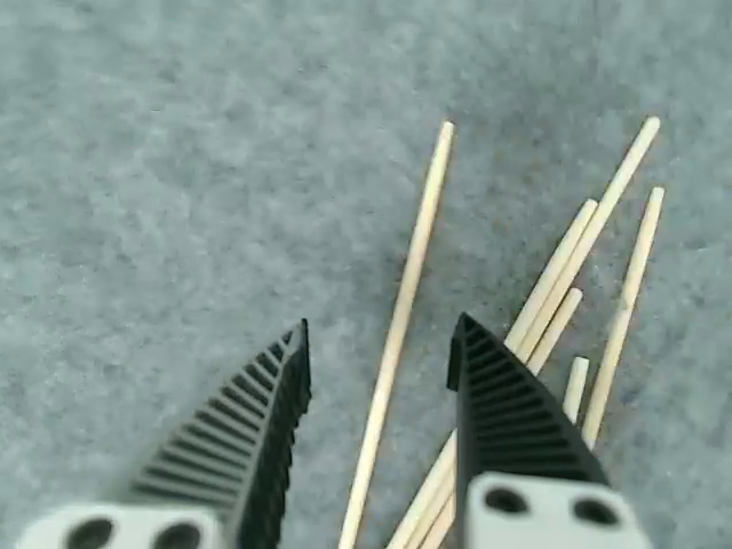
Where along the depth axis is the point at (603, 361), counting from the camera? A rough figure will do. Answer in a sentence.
Looking through the camera, the point at (603, 361) is about 20 cm away.
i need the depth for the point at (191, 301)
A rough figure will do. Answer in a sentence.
Looking through the camera, the point at (191, 301) is about 18 cm away.
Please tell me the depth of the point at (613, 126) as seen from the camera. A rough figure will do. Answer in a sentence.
From the viewpoint of this photo, the point at (613, 126) is 19 cm away.
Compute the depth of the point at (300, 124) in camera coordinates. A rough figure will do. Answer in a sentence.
The point at (300, 124) has a depth from the camera of 18 cm.
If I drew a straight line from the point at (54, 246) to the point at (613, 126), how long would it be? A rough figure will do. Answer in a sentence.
The segment joining the point at (54, 246) and the point at (613, 126) has a length of 20 cm.
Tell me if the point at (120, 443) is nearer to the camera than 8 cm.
no
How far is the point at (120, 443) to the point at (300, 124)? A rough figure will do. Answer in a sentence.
The distance separating the point at (120, 443) and the point at (300, 124) is roughly 13 cm.
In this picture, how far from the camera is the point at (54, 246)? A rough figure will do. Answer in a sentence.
The depth of the point at (54, 246) is 18 cm.
